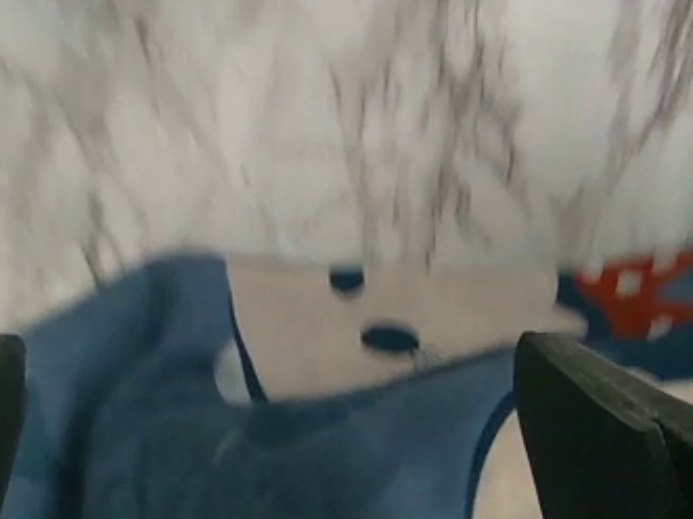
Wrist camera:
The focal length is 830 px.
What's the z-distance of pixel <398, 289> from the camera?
It's roughly 31.3 centimetres from the lens.
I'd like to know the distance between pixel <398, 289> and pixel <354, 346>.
Looks like 2.8 centimetres.
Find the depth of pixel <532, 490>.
Roughly 19.0 centimetres.
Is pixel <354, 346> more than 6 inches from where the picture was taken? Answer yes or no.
yes
